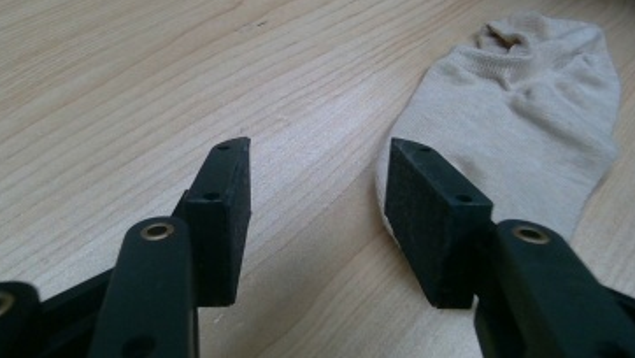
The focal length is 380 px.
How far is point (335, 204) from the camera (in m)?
0.150
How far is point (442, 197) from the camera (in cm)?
7.4
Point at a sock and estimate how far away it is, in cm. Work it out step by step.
Location: (511, 109)
Opposite edges: (410, 103), (611, 136)
Size in pixels = sqrt((611 - 410)^2 + (136 - 103)^2) = 204 px
Physical size: about 8.9 cm
Depth = focal length * physical size / size in pixels = 380 * 8.9 / 204 = 16.6 cm
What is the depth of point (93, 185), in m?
0.147
